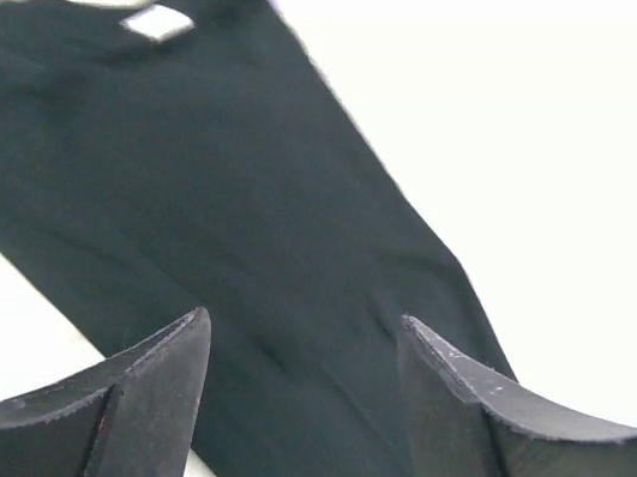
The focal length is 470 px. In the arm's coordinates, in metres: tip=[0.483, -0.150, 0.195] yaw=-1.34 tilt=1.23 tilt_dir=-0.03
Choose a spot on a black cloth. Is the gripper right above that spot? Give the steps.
Black cloth: at (156, 181)
Where the gripper would land: (143, 355)
Error right in the picture: about -0.006 m (measured in the arm's xy plane; from this camera angle, the point appears right of the landing spot)
Error up in the picture: about 0.110 m
Picture right, in the arm's axes = (cos(yaw), sin(yaw)) = (cos(-1.34), sin(-1.34)) = (0.229, -0.973)
Picture up, in the arm's axes = (-sin(yaw), cos(yaw)) = (0.973, 0.229)
Move = error right * picture right + error up * picture up = -0.006 * (0.229, -0.973) + 0.110 * (0.973, 0.229) = (0.106, 0.031) m
New position = tip + move = (0.483, -0.150) + (0.106, 0.031) = (0.589, -0.119) m
Length of the move = sqrt(0.106^2 + 0.031^2) = 0.110 m
Lined up (within 0.02 m)? 0.110 >= 0.02, so no
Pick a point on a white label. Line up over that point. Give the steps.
White label: at (158, 23)
Where the gripper would land: (143, 355)
Error right in the picture: about -0.019 m (measured in the arm's xy plane; from this camera angle, the point appears right of the landing spot)
Error up in the picture: about 0.224 m
Picture right, in the arm's axes = (cos(yaw), sin(yaw)) = (cos(-1.34), sin(-1.34)) = (0.229, -0.973)
Picture up, in the arm's axes = (-sin(yaw), cos(yaw)) = (0.973, 0.229)
Move = error right * picture right + error up * picture up = -0.019 * (0.229, -0.973) + 0.224 * (0.973, 0.229) = (0.214, 0.070) m
New position = tip + move = (0.483, -0.150) + (0.214, 0.070) = (0.697, -0.080) m
Length of the move = sqrt(0.214^2 + 0.070^2) = 0.225 m
Lined up already (within 0.02 m)? 0.225 >= 0.02, so no
